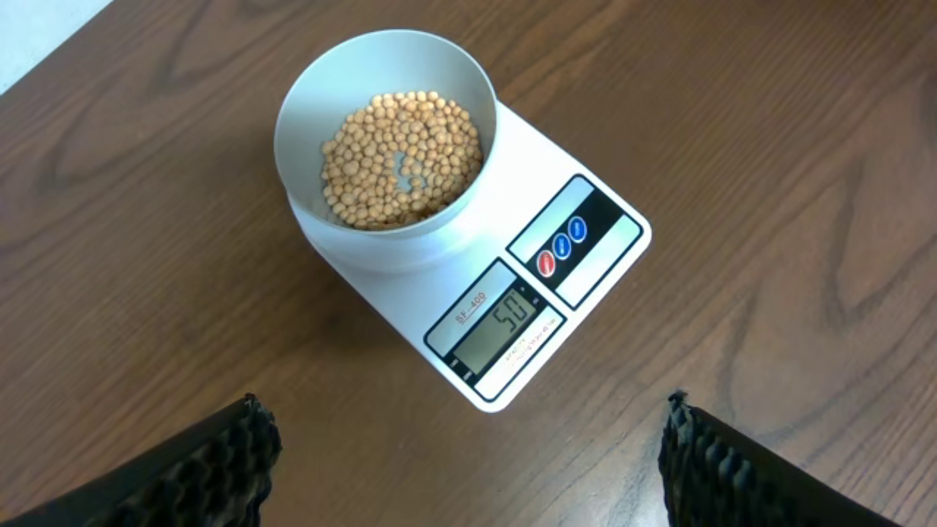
<question>What's the minimum gripper opening that fits around the scale (centimetres)? Return JSON.</question>
<answer>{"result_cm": 15.2}</answer>
<question>Next, the distance between the scale at (535, 161) and the bowl at (299, 110). Use centimetres. Return JSON.</question>
<answer>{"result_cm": 14.3}</answer>
<question>how long the scale is (centimetres)? Return JSON.</question>
<answer>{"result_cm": 21.5}</answer>
<question>Estimate the distance from the camera to the scale. Use centimetres. Return JSON.</question>
<answer>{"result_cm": 30.1}</answer>
